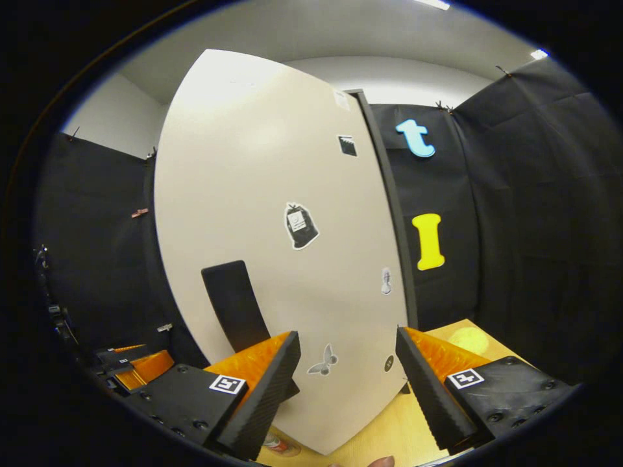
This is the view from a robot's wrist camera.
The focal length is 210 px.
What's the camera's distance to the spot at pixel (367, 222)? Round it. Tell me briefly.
31 centimetres or so.
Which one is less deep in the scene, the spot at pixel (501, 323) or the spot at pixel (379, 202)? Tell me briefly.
The closer one is the spot at pixel (379, 202).
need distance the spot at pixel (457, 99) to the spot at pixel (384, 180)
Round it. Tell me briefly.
Best guess: 139 centimetres.
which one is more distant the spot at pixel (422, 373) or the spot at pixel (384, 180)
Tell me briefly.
The spot at pixel (384, 180) sits farther back.
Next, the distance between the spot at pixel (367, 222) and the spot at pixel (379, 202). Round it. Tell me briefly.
That's roughly 6 centimetres.
